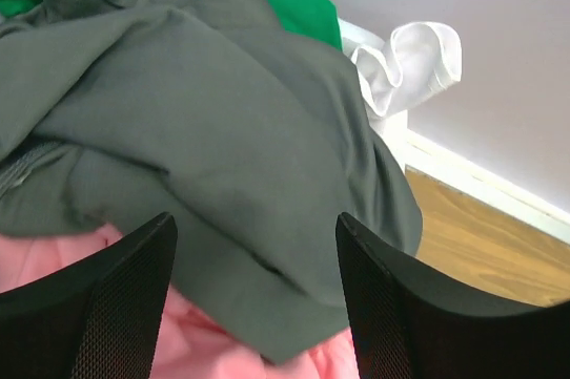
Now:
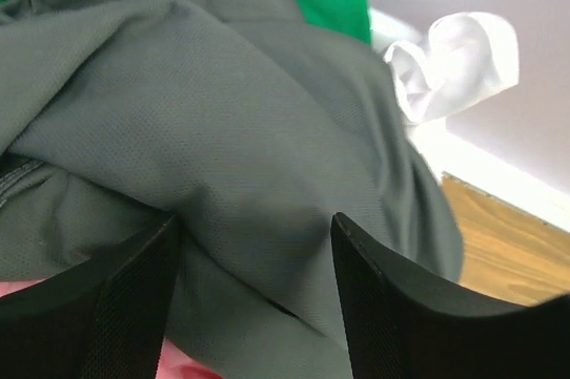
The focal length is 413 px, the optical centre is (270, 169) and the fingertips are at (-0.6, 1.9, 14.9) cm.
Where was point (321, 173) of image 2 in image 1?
[295, 152]
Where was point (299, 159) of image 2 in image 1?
[277, 140]
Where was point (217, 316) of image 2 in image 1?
[208, 268]
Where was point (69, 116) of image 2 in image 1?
[84, 102]
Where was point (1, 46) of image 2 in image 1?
[27, 46]
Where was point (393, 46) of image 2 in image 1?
[358, 50]
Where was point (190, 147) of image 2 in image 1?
[185, 127]
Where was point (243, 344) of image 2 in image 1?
[230, 294]
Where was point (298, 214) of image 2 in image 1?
[277, 187]
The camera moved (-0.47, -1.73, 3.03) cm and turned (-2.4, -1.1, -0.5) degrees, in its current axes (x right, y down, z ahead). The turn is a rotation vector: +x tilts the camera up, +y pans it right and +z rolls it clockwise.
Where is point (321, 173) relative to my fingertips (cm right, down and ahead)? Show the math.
Same point in image 1: (295, 152)
Lens distortion: small
With the camera's turn undone = (295, 152) rotated by (2.4, 1.1, 0.5) degrees = (303, 135)
Shift in y = 135 − 173 = -38 px
Pixels from centre = 135 − 169 = -34 px
Depth = (focal length × move down − pixels from centre × move ahead) ÷ shift = (413 × (-1.73) − (-34) × 3.03) ÷ (-38) = (-714.49 − (-103.02)) ÷ (-38) = -611.47 ÷ (-38) = 16.1 cm
Right of the camera = (x − centre x) × depth ÷ focal length = (321 − 270) × 16.1 ÷ 413 = 2.0 cm
Down from the camera = (y − centre y) × depth ÷ focal length = (173 − 169) × 16.1 ÷ 413 = 0.2 cm
From the fingertips = (right, down, depth) − fingertips = (2.0, 0.2, 16.1) − (-0.6, 1.9, 14.9) = (2.6, -1.7, 1.2) cm
Is that point where the fingertips would close? no
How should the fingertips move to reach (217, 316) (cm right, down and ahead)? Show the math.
Same point in image 1: (208, 268)
Lens distortion: small
With the camera's turn undone = (208, 268) rotated by (2.4, 1.1, 0.5) degrees = (216, 249)
Shift in y = 249 − 316 = -67 px
Pixels from centre = 249 − 169 = 80 px
Depth = (focal length × move down − pixels from centre × move ahead) ÷ shift = (413 × (-1.73) − 80 × 3.03) ÷ (-67) = (-714.49 − 242.4) ÷ (-67) = -956.89 ÷ (-67) = 14.3 cm
Right of the camera = (x − centre x) × depth ÷ focal length = (217 − 270) × 14.3 ÷ 413 = -1.8 cm
Down from the camera = (y − centre y) × depth ÷ focal length = (316 − 169) × 14.3 ÷ 413 = 5.1 cm
From the fingertips = (right, down, depth) − fingertips = (-1.8, 5.1, 14.3) − (-0.6, 1.9, 14.9) = (-1.2, 3.2, -0.6) cm
Is that point where the fingertips would close? maybe
